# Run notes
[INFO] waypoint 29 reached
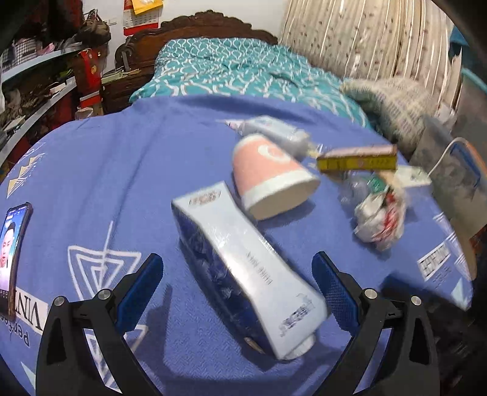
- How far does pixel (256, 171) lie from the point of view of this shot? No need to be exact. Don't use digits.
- seventeen centimetres
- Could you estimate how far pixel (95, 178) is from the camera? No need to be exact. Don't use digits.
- twenty centimetres
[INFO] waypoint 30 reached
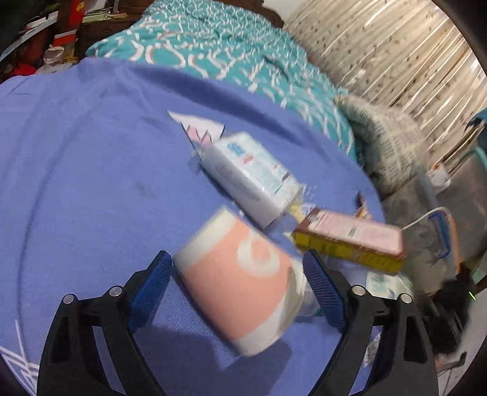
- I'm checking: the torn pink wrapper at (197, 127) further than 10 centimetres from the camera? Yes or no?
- yes
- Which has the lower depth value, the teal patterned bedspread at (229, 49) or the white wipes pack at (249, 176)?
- the white wipes pack
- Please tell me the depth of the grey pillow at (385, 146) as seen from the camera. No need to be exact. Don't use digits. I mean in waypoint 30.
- forty-seven centimetres
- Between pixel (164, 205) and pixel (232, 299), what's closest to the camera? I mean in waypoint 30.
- pixel (232, 299)
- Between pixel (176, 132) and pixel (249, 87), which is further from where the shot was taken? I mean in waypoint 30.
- pixel (249, 87)
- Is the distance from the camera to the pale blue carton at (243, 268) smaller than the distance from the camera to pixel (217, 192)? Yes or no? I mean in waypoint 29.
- yes
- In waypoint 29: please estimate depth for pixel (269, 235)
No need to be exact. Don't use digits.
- eighteen centimetres
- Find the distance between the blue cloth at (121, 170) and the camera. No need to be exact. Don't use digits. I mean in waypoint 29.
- twenty-one centimetres
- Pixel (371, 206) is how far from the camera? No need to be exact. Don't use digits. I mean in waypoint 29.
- seventeen centimetres
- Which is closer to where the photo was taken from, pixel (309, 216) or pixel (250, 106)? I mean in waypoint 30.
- pixel (309, 216)
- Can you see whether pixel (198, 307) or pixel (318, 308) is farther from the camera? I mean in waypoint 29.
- pixel (198, 307)
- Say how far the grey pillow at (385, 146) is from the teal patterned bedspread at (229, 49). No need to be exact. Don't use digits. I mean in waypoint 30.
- seventy centimetres
